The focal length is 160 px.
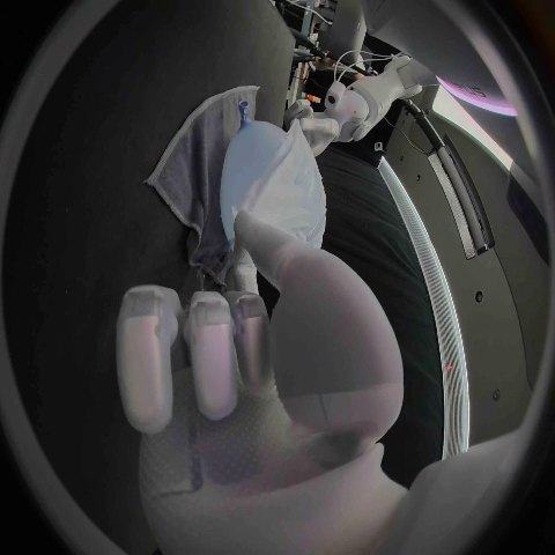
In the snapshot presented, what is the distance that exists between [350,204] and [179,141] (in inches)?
60.02

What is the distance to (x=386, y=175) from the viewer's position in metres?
1.76

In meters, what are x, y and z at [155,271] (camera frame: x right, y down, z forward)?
(-0.125, -0.005, 0.138)

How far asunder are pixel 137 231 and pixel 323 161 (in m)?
1.95

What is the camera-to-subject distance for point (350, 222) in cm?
119.8

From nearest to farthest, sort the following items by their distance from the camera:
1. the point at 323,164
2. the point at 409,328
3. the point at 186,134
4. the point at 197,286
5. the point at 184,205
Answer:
the point at 186,134, the point at 184,205, the point at 197,286, the point at 409,328, the point at 323,164

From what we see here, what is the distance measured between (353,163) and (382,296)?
1.61 m

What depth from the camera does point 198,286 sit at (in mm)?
235

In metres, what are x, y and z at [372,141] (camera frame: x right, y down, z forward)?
(1.533, -1.670, 1.748)

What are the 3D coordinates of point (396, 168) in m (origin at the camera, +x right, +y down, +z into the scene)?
(1.724, -1.225, 1.569)

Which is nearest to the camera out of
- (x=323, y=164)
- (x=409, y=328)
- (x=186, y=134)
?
(x=186, y=134)

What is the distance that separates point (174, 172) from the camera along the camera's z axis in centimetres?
12.7

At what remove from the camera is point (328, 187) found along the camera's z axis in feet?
4.41

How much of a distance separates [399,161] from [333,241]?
1743 millimetres

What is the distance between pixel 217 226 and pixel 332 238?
99.7 cm

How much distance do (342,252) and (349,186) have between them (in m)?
0.82

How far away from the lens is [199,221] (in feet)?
0.56

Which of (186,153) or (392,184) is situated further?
(392,184)

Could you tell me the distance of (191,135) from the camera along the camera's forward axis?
130 mm

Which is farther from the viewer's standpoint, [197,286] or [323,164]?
[323,164]

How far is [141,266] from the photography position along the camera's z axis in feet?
0.39

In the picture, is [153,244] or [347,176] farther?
[347,176]

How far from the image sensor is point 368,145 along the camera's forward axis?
1.79 metres
